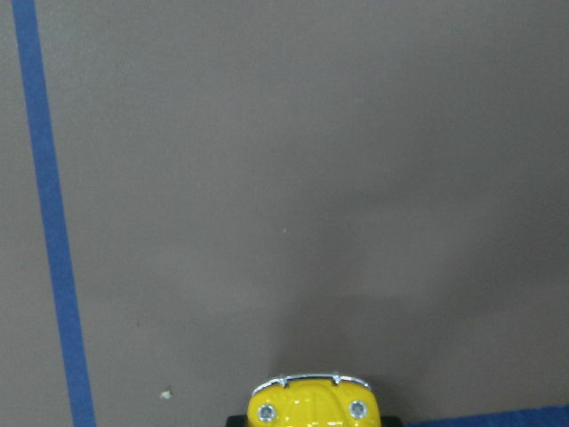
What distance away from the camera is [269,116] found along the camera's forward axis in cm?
17.8

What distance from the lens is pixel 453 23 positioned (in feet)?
0.569

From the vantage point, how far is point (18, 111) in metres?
0.184

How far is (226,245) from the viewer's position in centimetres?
17.9

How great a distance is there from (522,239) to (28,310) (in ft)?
0.712

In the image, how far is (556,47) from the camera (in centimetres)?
17.1

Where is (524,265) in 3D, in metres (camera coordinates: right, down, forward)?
(0.101, 0.021, 0.172)

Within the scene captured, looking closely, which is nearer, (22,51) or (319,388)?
(319,388)

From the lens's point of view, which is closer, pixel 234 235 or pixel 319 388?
pixel 319 388

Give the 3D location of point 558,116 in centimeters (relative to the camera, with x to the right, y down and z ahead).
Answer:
(11.4, -4.1, 17.1)

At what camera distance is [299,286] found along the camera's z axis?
0.582ft

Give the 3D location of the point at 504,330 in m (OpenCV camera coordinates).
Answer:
(0.092, 0.048, 0.173)

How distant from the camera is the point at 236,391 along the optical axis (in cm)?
17.9

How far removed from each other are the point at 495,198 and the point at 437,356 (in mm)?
71

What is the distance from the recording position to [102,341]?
18.2 cm

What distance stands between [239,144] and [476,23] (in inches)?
4.42

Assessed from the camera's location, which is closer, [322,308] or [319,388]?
[319,388]

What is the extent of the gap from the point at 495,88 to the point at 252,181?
0.109 meters

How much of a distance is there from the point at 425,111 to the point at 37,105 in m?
0.170

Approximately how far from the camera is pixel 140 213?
0.181 metres

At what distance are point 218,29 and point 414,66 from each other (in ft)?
0.281
